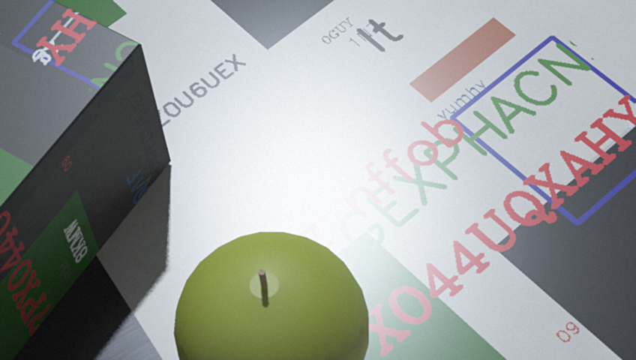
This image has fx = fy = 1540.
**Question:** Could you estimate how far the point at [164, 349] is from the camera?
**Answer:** 24.7 in

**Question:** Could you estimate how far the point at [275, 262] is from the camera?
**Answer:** 22.4 in

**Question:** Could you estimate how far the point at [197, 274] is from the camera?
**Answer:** 22.8 in

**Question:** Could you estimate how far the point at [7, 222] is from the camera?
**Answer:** 22.7 in

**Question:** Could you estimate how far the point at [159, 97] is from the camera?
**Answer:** 27.4 in

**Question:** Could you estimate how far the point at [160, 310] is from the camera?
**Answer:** 25.1 in

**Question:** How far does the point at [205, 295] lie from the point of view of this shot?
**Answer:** 22.4 in

